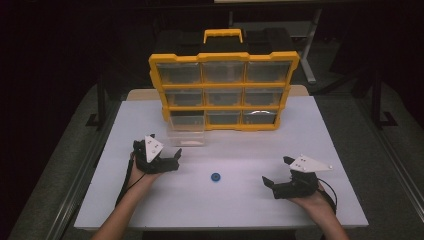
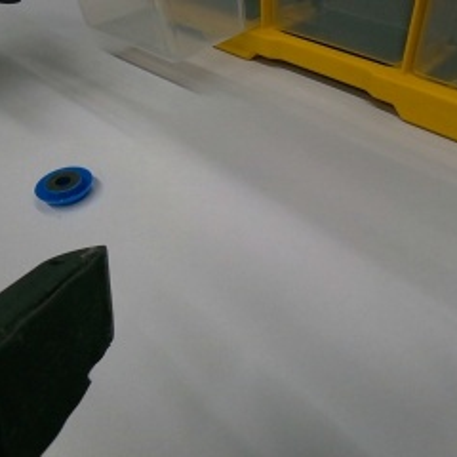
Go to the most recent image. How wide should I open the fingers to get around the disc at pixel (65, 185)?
That'd be about 0.031 m.
